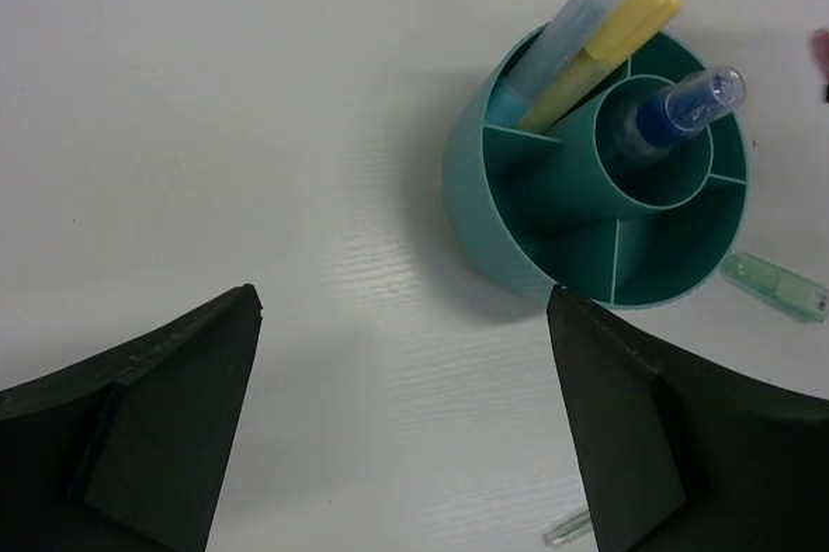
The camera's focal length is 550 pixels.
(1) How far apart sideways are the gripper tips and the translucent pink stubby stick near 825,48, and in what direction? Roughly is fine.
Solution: 0.24 m to the right
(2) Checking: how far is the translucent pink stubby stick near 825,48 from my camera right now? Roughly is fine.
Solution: around 0.31 m
